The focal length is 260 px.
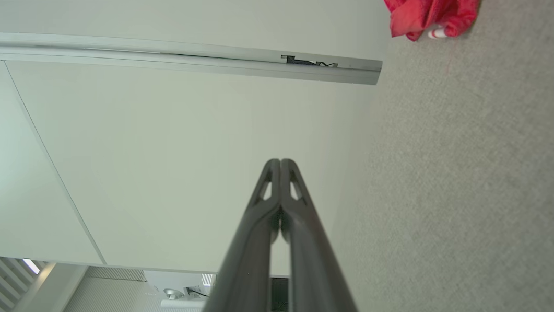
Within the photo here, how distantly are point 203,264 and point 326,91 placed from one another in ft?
3.175

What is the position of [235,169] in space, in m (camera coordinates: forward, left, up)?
(0.845, 0.136, -0.041)

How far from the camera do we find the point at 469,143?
0.175 m

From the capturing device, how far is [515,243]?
0.451 ft

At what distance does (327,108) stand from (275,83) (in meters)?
0.159

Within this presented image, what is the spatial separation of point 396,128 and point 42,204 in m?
1.247

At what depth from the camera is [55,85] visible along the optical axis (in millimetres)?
689

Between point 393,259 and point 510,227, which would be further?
point 393,259

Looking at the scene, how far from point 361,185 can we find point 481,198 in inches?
8.86

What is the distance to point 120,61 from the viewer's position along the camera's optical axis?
25.58 inches

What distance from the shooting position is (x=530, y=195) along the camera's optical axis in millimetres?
130

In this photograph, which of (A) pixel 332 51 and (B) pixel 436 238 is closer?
(B) pixel 436 238

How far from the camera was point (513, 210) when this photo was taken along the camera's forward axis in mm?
140

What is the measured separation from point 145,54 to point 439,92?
2.200 feet

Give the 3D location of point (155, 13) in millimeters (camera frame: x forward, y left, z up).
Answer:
(584, 279, 328)

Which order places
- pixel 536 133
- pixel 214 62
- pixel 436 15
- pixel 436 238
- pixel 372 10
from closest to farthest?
pixel 536 133 < pixel 436 15 < pixel 436 238 < pixel 372 10 < pixel 214 62

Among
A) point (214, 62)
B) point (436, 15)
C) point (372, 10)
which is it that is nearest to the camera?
point (436, 15)

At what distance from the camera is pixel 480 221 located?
162 mm

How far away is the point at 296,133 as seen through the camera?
0.757 metres

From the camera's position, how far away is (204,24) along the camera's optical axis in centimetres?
59.4

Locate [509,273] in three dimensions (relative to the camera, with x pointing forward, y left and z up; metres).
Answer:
(0.140, -0.135, -0.068)
